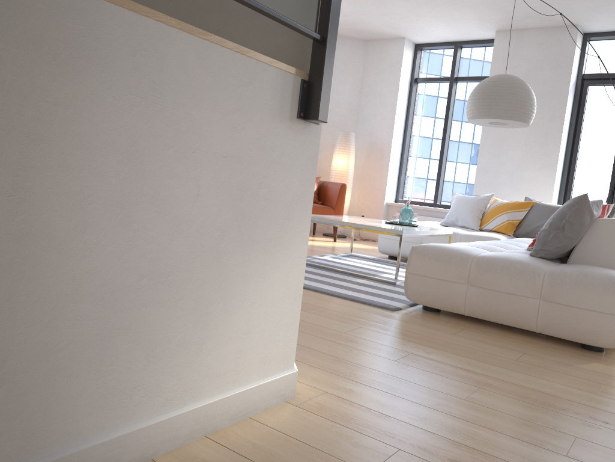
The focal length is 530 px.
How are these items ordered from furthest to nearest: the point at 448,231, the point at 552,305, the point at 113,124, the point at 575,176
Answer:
the point at 575,176
the point at 448,231
the point at 552,305
the point at 113,124

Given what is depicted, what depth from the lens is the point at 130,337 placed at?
4.05 ft

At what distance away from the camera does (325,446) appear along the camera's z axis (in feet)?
4.88

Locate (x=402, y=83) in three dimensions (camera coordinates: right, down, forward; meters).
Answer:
(1.41, -2.17, 7.88)

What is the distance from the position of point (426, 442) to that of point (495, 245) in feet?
8.89

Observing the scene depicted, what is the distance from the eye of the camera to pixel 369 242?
25.3 feet

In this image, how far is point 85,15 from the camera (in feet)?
3.40

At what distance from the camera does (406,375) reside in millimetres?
2151

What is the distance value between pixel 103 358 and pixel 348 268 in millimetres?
3708

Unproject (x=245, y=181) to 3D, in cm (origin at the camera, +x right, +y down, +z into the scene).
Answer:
(-17, -14, 147)

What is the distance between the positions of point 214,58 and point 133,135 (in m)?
0.31

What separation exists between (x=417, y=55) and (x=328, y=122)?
1648 millimetres

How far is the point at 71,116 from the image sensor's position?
1042 millimetres

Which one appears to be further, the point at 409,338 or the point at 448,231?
the point at 448,231

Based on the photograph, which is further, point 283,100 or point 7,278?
point 283,100

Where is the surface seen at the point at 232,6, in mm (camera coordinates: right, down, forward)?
(-231, -692, 1647)

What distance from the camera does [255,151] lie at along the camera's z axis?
1.49 metres

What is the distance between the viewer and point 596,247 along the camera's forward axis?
325cm

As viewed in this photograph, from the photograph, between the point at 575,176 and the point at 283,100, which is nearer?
the point at 283,100

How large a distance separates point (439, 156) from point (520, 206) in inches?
88.3

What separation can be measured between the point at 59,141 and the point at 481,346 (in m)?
2.30

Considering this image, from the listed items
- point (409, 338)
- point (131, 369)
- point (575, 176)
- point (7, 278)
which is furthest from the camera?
point (575, 176)

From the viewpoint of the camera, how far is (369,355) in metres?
2.36
